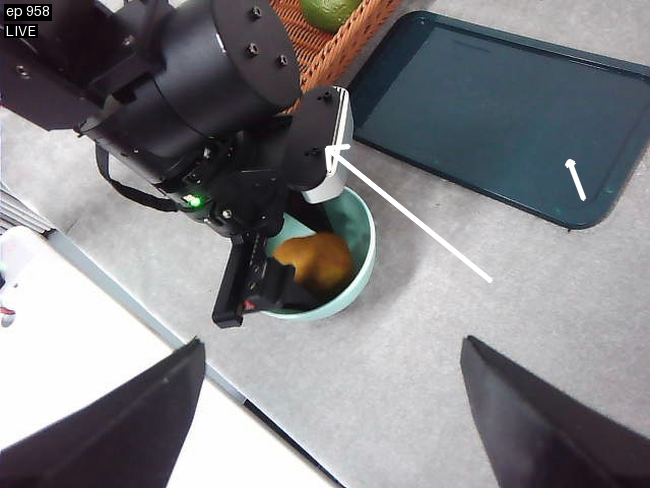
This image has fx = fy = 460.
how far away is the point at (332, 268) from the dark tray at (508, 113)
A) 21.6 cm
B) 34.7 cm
A) 21.6 cm

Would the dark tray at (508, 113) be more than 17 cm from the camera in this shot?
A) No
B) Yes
B) Yes

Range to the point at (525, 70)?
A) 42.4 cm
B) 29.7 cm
A) 42.4 cm

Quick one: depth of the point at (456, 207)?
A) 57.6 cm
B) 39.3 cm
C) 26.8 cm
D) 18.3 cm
B) 39.3 cm

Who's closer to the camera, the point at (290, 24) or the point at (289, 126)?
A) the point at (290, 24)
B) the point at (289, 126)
B) the point at (289, 126)

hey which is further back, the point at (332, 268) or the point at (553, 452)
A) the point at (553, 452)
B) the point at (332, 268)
B) the point at (332, 268)

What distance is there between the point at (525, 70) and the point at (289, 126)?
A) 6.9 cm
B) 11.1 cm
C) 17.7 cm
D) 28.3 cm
D) 28.3 cm

